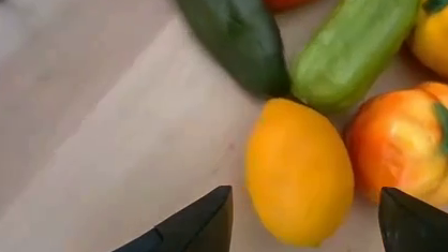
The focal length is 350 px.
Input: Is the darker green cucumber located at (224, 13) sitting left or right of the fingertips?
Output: Looks like left.
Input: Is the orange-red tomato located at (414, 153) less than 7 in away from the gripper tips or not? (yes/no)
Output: Yes.
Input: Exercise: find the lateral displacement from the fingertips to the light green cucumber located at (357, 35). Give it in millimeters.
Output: Roughly 43 mm to the right.
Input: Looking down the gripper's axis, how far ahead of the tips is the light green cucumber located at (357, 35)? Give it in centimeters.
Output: 11.4 cm.
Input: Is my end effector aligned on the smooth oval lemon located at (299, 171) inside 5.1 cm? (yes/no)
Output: Yes.
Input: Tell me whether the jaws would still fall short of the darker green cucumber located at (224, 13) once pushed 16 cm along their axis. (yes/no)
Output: No.
